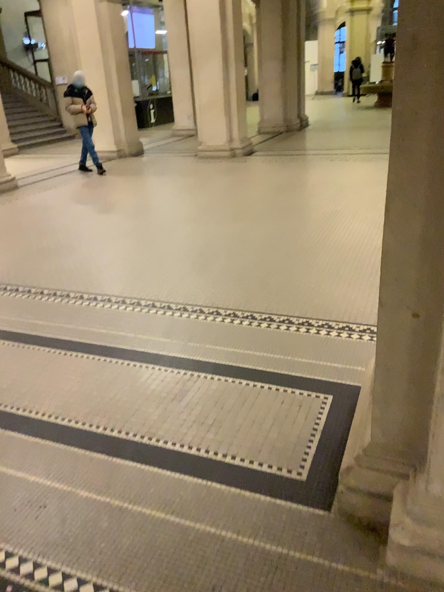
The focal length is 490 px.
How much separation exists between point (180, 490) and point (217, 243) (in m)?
3.06

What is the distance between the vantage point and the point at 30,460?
2129 millimetres

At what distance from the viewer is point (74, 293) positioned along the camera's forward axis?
3.82m

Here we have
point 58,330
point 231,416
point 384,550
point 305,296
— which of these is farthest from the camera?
point 305,296

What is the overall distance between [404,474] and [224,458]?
29.3 inches

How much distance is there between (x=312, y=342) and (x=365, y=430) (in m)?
1.13

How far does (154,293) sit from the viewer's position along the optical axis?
3713 millimetres

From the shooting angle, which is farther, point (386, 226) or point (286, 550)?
point (286, 550)

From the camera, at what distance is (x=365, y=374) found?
96.2 inches

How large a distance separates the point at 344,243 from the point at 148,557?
3.36 meters

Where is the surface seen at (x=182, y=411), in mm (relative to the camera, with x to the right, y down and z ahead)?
(-184, 588, 2371)

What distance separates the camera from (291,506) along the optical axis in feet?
5.94

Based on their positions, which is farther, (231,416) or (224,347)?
(224,347)

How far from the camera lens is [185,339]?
304 centimetres

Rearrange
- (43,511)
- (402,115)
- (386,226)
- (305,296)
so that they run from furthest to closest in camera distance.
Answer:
(305,296) → (43,511) → (386,226) → (402,115)

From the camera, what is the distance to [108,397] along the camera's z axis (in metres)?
2.52

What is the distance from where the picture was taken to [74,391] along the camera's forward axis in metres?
2.60

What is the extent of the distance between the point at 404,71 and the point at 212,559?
1.57 metres

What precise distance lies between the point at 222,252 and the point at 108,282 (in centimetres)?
108

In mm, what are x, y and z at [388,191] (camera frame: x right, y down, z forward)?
(467, -272, 1372)

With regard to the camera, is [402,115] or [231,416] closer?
[402,115]

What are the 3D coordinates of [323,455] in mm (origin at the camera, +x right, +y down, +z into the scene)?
(422, 681, 2020)

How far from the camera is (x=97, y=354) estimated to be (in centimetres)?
296
